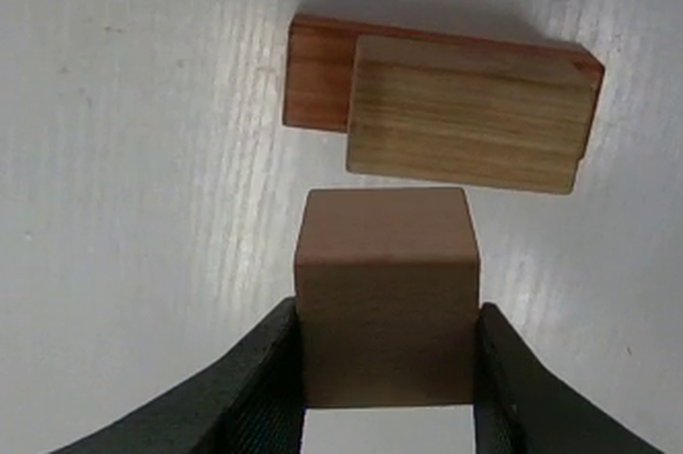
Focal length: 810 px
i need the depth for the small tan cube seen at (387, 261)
roughly 12.9 centimeters
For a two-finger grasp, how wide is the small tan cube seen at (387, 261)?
roughly 3.0 centimeters
